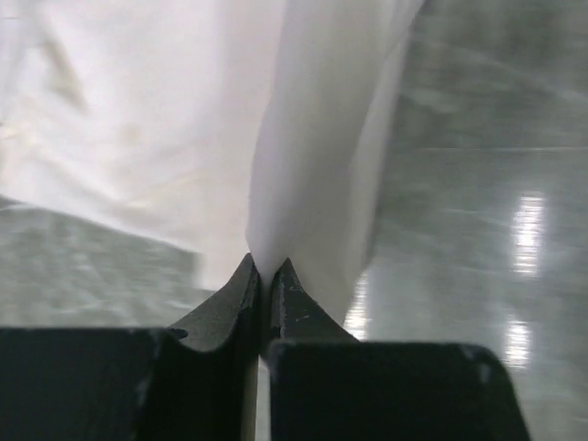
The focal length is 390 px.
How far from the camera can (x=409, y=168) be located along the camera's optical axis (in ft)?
0.72

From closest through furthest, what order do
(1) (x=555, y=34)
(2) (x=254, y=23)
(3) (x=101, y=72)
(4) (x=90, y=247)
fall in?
(1) (x=555, y=34) < (2) (x=254, y=23) < (3) (x=101, y=72) < (4) (x=90, y=247)

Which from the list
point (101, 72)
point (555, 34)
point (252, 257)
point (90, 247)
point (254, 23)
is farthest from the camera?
point (90, 247)

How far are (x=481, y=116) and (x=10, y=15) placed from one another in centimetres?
33.5

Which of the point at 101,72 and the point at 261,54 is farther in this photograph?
the point at 101,72

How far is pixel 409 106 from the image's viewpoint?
8.44 inches

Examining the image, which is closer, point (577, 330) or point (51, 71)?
point (577, 330)

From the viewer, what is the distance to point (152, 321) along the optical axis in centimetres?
29.0

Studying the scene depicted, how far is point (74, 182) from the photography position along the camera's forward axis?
0.29 m

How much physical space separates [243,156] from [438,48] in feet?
0.42

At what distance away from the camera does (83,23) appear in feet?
0.87

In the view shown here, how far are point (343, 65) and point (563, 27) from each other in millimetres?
107

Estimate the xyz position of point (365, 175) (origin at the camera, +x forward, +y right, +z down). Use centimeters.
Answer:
(22.4, 4.1, -2.6)

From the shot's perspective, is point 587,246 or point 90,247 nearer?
point 587,246

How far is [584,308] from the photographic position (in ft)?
0.68

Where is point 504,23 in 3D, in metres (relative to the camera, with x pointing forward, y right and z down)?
(0.195, 0.107, -0.100)

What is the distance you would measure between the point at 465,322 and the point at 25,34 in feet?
1.19

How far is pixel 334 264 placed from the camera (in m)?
0.23

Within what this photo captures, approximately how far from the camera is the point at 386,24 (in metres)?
0.21

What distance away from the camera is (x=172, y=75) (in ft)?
0.83

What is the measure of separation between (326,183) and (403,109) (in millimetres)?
59

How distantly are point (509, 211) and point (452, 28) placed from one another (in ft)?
0.34

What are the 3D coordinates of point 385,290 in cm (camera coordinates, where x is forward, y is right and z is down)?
(23.5, 5.5, 4.2)
